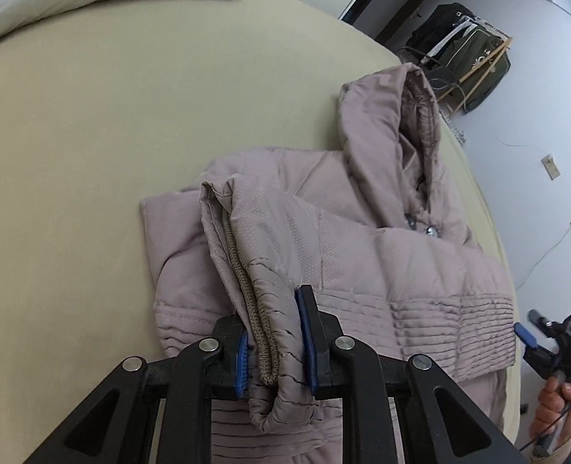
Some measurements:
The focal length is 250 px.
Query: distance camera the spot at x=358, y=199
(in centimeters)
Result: 24.6
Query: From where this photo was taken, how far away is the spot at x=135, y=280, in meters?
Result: 0.146
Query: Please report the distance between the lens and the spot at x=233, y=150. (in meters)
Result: 0.261
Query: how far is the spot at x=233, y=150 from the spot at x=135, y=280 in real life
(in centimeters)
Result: 17.2
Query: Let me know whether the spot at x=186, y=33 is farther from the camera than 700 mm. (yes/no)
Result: No.
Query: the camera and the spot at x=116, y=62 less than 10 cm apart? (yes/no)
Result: No.
